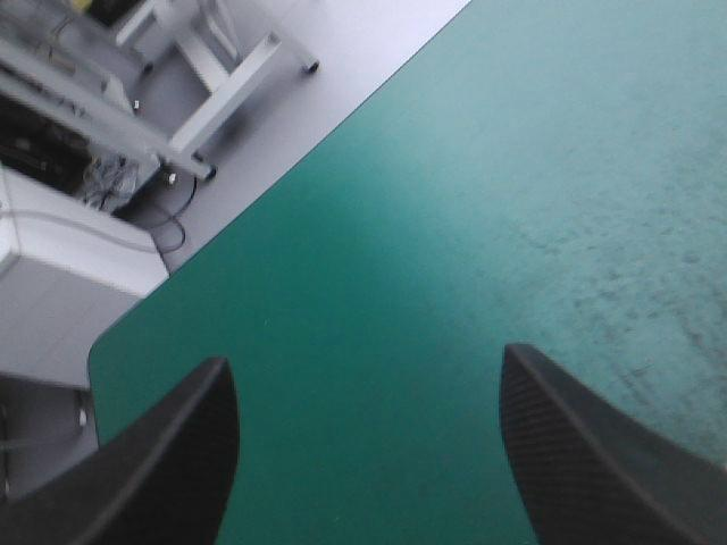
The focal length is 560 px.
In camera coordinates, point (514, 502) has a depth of 0.390 metres.
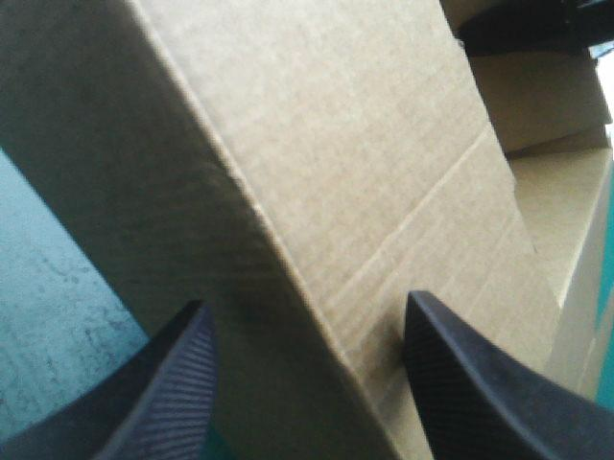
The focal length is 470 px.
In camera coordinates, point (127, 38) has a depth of 0.091 metres.
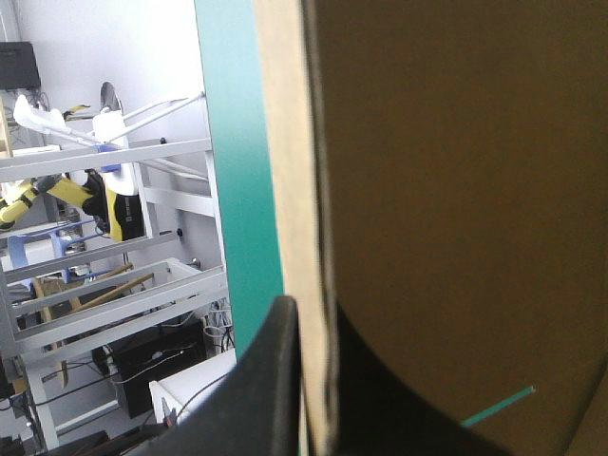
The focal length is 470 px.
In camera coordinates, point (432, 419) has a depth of 0.065 metres.
